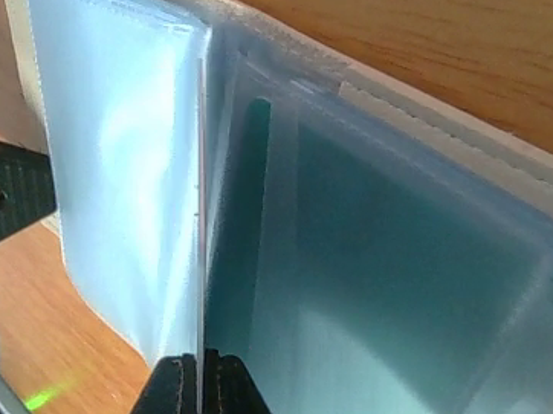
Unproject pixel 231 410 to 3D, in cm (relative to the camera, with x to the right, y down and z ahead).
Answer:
(-0.6, 2.5, 7.5)

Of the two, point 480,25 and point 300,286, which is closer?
point 480,25

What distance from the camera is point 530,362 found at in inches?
3.48

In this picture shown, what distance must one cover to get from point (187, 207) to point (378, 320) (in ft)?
0.159

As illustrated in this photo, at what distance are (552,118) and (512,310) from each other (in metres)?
0.026

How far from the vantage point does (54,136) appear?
0.156 m

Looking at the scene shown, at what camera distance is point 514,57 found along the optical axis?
0.080 metres

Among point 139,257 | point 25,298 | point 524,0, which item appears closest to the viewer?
point 524,0

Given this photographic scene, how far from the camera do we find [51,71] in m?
0.142

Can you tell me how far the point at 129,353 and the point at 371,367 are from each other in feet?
0.383

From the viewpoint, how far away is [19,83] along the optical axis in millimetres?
178

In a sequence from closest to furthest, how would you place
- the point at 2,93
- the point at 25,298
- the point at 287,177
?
1. the point at 287,177
2. the point at 2,93
3. the point at 25,298

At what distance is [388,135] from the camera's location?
91 millimetres

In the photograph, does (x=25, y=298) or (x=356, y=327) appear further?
(x=25, y=298)

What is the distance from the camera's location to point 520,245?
0.269ft

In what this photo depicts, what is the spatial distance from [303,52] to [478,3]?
29mm

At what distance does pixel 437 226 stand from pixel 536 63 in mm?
25

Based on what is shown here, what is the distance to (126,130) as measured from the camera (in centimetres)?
13.2

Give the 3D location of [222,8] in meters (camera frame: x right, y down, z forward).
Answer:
(-0.010, -0.036, 0.106)

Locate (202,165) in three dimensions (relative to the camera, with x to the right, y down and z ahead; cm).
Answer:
(-1.4, -0.8, 11.6)

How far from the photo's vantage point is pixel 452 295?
0.297ft

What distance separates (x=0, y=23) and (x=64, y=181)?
5.5cm

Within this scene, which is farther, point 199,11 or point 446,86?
point 199,11
